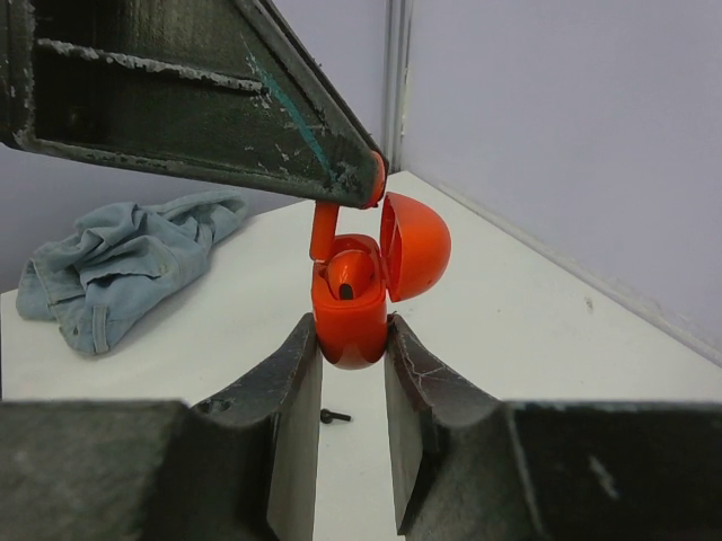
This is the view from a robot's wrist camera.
**Report the longest visible dimension of the cloth. Report lengths in centimeters. Reply in plain English.**
The span of the cloth along its longest direction is 27.4 centimetres.

